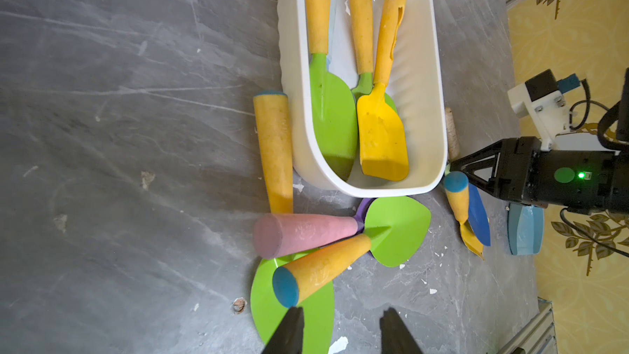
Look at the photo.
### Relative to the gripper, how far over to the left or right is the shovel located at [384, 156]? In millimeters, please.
right by 52 mm

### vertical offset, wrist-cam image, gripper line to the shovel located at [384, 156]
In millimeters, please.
up by 2 mm

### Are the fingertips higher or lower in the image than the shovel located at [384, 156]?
lower

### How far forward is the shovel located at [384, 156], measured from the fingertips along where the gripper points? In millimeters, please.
around 178 mm

